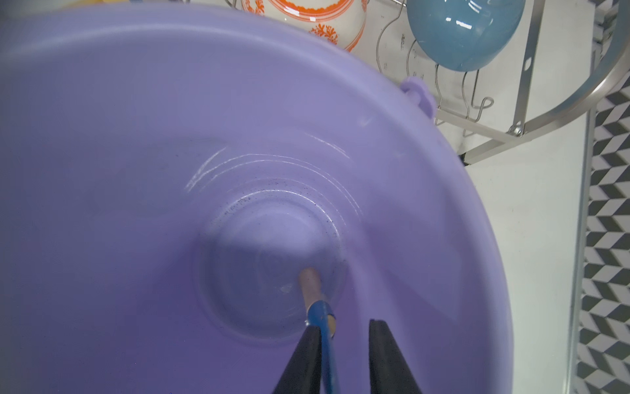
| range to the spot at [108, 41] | 54 mm |
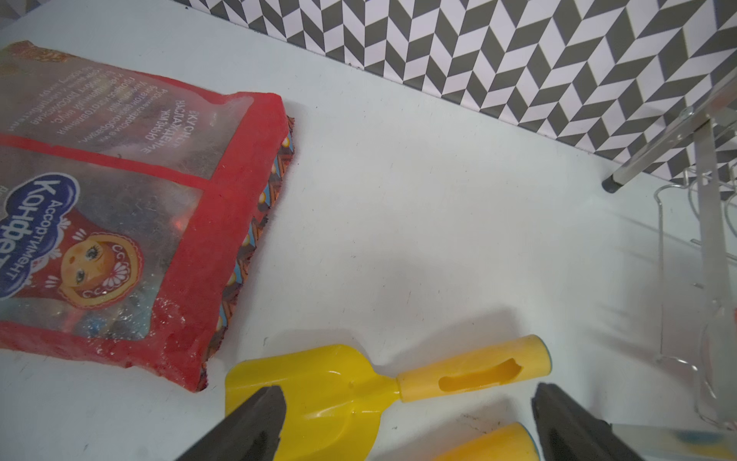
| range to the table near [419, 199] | 258 mm |
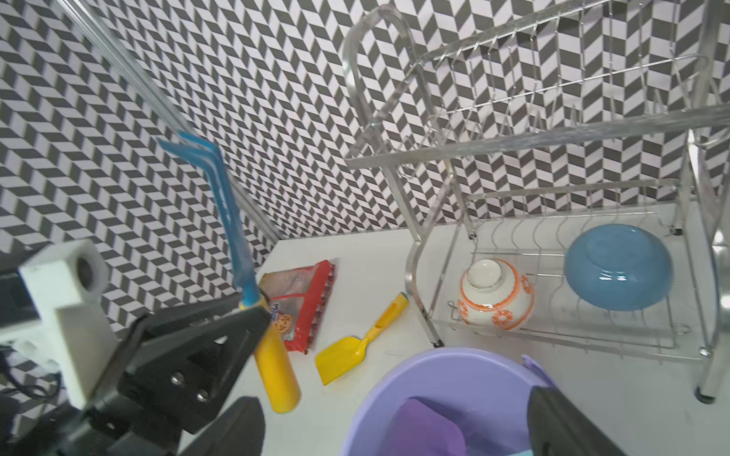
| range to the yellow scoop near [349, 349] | 557 mm |
